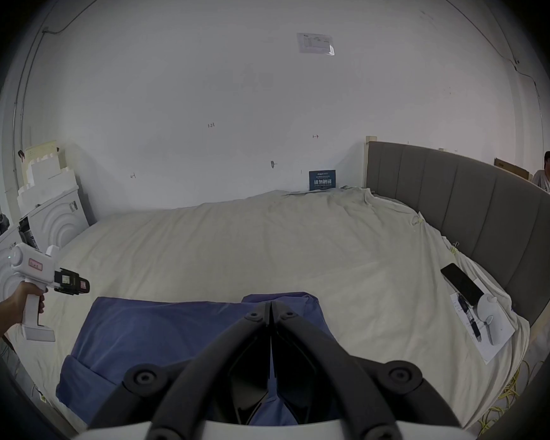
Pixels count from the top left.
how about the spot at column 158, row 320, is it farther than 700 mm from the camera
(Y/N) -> N
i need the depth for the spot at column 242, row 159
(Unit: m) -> 1.03 m
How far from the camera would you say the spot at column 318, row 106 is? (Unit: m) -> 0.93 m
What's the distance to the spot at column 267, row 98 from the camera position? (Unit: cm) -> 89 cm
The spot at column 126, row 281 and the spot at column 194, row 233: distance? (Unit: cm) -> 33 cm
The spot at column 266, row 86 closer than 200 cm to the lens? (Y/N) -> Y
